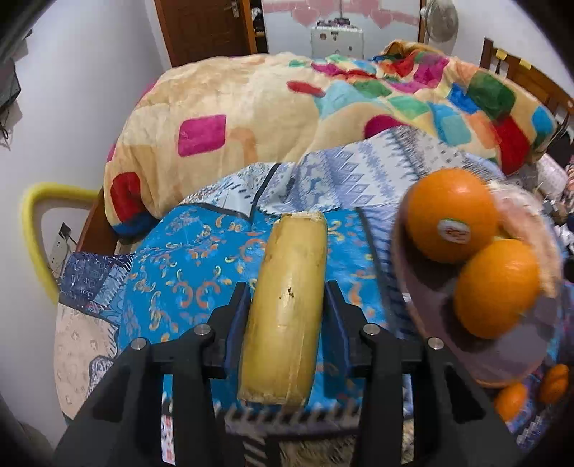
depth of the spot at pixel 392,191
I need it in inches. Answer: 10.0 in
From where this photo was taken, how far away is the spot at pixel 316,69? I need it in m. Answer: 0.558 m
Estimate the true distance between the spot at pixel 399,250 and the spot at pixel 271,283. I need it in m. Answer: 0.085 m
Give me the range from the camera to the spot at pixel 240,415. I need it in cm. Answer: 9.5 cm
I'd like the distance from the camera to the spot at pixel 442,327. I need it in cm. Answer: 10.2 cm
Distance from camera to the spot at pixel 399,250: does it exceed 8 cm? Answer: yes
